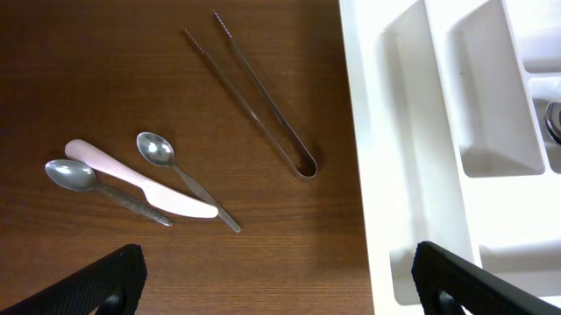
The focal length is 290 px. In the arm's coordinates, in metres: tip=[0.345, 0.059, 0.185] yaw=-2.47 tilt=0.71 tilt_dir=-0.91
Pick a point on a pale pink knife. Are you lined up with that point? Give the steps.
Pale pink knife: pixel (164, 198)
Going straight down, the gripper lands at: (277, 240)
Offset right in the picture ≈ -0.115 m
Offset up in the picture ≈ 0.040 m
Picture right, in the arm's axes = (cos(yaw), sin(yaw)) = (cos(-2.47), sin(-2.47)) = (-0.783, -0.622)
Picture up, in the arm's axes = (-sin(yaw), cos(yaw)) = (0.622, -0.783)
Move = offset right × picture right + offset up × picture up = -0.115 × (-0.783, -0.622) + 0.040 × (0.622, -0.783) = (0.115, 0.040) m
Goal = tip + move = (0.345, 0.059) + (0.115, 0.040) = (0.460, 0.099) m
Distance to move = √(0.115² + 0.040²) = 0.122 m
Lined up (within 0.02 m)? 0.122 ≥ 0.02, so no
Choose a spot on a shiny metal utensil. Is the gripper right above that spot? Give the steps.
Shiny metal utensil: pixel (307, 173)
Going straight down, the gripper lands at: (277, 240)
Offset right in the picture ≈ 0.030 m
Offset up in the picture ≈ 0.068 m
Picture right, in the arm's axes = (cos(yaw), sin(yaw)) = (cos(-2.47), sin(-2.47)) = (-0.783, -0.622)
Picture up, in the arm's axes = (-sin(yaw), cos(yaw)) = (0.622, -0.783)
Move = offset right × picture right + offset up × picture up = 0.030 × (-0.783, -0.622) + 0.068 × (0.622, -0.783) = (0.019, -0.072) m
Goal = tip + move = (0.345, 0.059) + (0.019, -0.072) = (0.364, -0.013) m
Distance to move = √(0.019² + (-0.072)²) = 0.074 m
Lined up (within 0.02 m)? 0.074 ≥ 0.02, so no
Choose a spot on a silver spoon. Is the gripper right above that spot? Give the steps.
Silver spoon: pixel (154, 147)
Going straight down, the gripper lands at: (277, 240)
Offset right in the picture ≈ -0.123 m
Offset up in the picture ≈ 0.089 m
Picture right, in the arm's axes = (cos(yaw), sin(yaw)) = (cos(-2.47), sin(-2.47)) = (-0.783, -0.622)
Picture up, in the arm's axes = (-sin(yaw), cos(yaw)) = (0.622, -0.783)
Move = offset right × picture right + offset up × picture up = -0.123 × (-0.783, -0.622) + 0.089 × (0.622, -0.783) = (0.152, 0.007) m
Goal = tip + move = (0.345, 0.059) + (0.152, 0.007) = (0.497, 0.066) m
Distance to move = √(0.152² + 0.007²) = 0.152 m
Lined up (within 0.02 m)? 0.152 ≥ 0.02, so no
